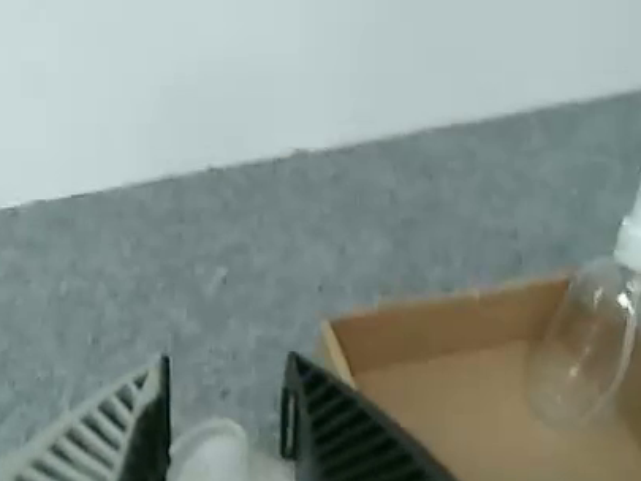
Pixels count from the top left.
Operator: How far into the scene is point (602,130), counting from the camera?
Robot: 50.6 cm
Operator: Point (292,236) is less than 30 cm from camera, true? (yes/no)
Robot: No
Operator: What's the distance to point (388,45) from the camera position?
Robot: 50.1 cm
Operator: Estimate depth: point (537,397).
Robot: 35.4 cm
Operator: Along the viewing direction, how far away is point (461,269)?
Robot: 41.6 cm
